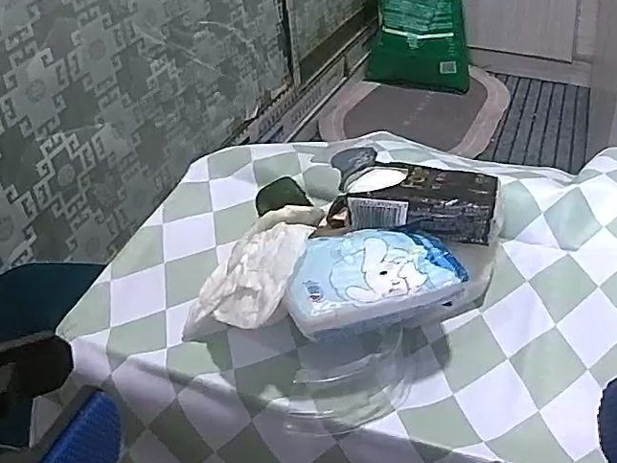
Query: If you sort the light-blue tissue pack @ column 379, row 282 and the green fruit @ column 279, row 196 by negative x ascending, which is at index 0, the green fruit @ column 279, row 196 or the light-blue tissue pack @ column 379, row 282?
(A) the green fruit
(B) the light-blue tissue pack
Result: (B) the light-blue tissue pack
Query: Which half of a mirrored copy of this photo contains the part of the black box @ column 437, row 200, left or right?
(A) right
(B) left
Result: (B) left
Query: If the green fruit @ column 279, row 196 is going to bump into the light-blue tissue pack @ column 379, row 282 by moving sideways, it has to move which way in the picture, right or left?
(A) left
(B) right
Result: (B) right
